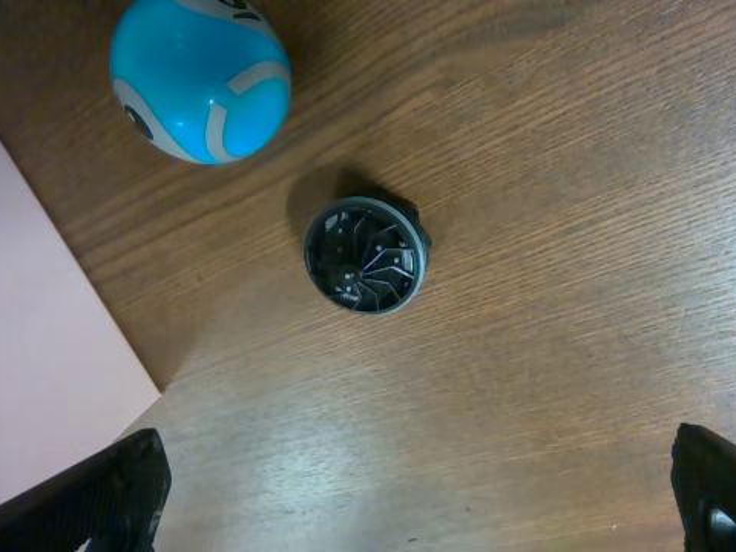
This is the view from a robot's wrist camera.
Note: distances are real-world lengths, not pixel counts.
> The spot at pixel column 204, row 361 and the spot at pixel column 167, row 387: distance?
3.8cm.
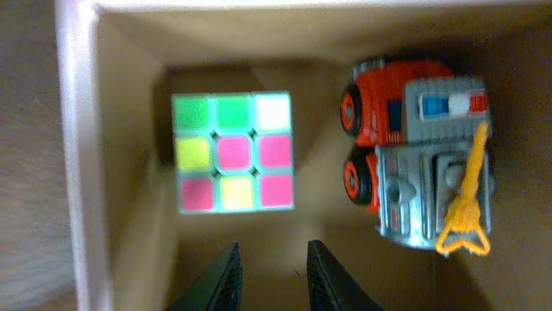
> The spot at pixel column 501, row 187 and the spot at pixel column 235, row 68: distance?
16.3cm.
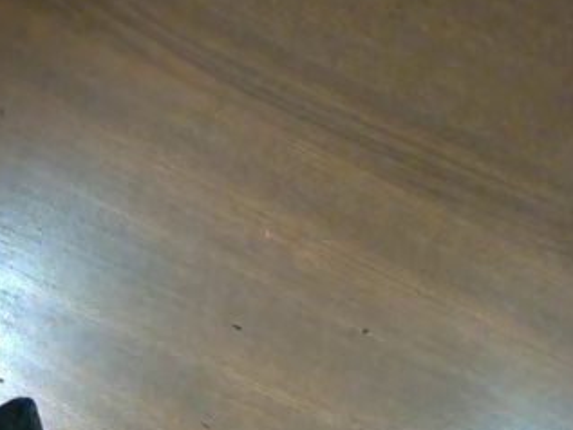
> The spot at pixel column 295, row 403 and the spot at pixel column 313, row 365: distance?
3.1cm.
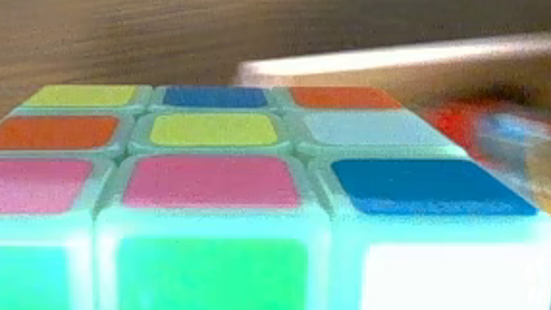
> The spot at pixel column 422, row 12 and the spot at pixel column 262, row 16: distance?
11.3cm.
